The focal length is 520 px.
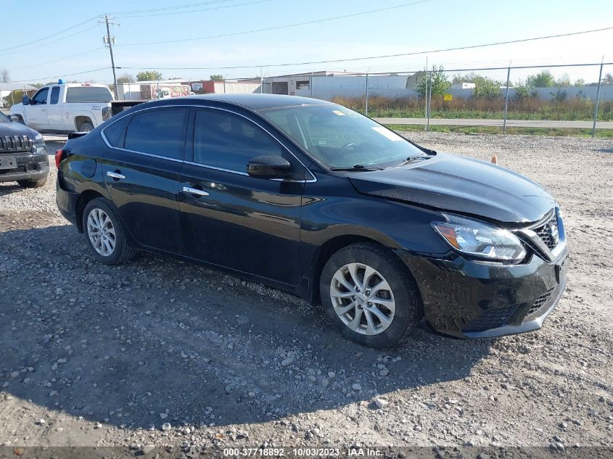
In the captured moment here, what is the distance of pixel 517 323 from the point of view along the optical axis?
3.37m

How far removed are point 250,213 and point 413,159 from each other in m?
1.53

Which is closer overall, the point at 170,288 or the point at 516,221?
the point at 516,221

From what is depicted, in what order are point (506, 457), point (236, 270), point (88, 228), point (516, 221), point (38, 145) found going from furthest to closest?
point (38, 145) > point (88, 228) > point (236, 270) > point (516, 221) > point (506, 457)

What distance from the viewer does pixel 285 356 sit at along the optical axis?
12.0 feet

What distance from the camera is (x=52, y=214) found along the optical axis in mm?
7719

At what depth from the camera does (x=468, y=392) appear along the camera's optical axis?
3221 millimetres

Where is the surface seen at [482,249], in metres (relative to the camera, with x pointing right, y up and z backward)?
(1.10, -0.13, -3.22)

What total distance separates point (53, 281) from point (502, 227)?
414cm

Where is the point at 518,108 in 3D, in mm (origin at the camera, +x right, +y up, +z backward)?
(10420, 5959, -25344)

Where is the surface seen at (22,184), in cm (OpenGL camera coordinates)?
(-538, 85, -974)

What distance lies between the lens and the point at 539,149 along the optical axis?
46.4 ft

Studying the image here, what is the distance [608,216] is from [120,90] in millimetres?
40889

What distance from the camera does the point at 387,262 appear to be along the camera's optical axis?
3438mm

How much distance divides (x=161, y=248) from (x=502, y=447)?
11.1 feet

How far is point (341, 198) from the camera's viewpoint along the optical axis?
3.64 m

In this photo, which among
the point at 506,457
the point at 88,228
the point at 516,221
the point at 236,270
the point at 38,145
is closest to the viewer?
the point at 506,457

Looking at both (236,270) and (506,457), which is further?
(236,270)

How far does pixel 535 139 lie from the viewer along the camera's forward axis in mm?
16469

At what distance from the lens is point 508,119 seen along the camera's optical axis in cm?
2538

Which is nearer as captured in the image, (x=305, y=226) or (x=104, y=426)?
(x=104, y=426)

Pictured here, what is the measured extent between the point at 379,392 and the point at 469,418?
1.83 feet

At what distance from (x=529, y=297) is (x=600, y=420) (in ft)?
2.58
